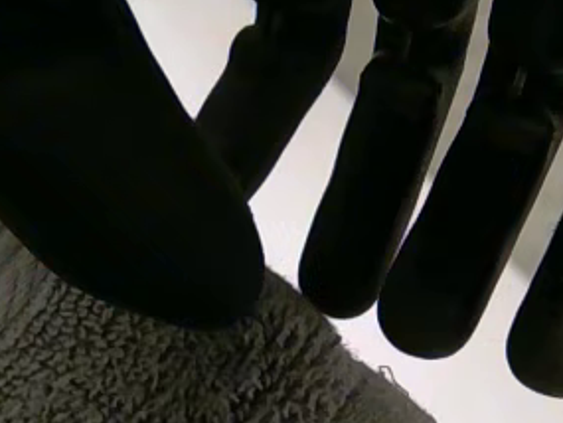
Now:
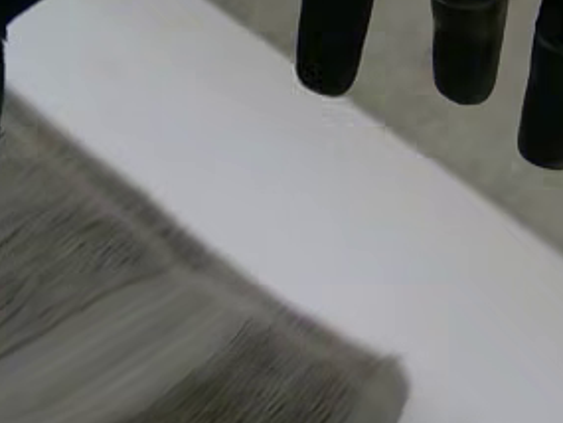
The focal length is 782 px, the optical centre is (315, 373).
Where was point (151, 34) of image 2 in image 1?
[212, 53]
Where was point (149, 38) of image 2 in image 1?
[209, 57]
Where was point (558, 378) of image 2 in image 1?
out of view
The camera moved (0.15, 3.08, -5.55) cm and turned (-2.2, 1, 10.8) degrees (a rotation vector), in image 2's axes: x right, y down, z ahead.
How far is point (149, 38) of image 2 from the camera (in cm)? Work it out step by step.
In image 1: (209, 57)
Lens distortion: small
Without the rotation = (209, 57) rotated by (2.2, -1, -10.8) degrees = (132, 48)
Shift in x = 132 − 149 = -17 px
Pixels from centre = 132 − 315 = -183 px
Depth = (focal length × move right − pixels from centre × move ahead) ÷ shift = (782 × 0.15 − (-183) × (-5.55)) ÷ (-17) = (117.3 − 1015.65) ÷ (-17) = -898.35 ÷ (-17) = 52.8 cm
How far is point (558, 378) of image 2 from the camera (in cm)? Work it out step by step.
In image 1: out of view, so can't triangulate
Depth by eye ≈ 45.9 cm
